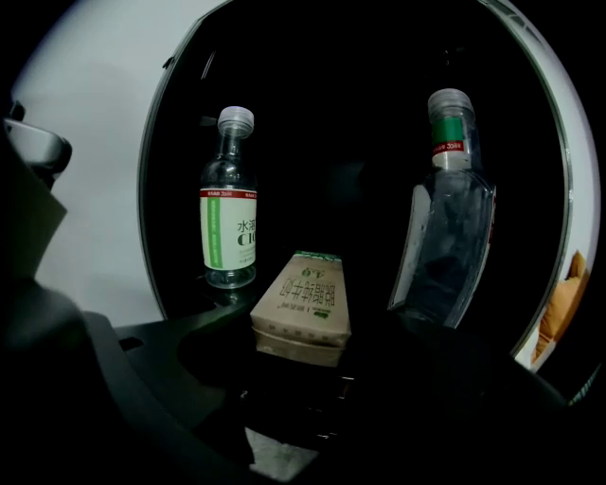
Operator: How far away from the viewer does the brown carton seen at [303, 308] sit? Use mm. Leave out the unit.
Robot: 78
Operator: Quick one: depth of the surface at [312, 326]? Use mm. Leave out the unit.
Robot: 67
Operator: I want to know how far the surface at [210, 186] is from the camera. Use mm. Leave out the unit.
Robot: 124
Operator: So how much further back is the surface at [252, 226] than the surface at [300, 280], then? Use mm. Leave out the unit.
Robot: 53
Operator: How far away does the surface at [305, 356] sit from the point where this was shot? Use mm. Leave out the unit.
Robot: 69
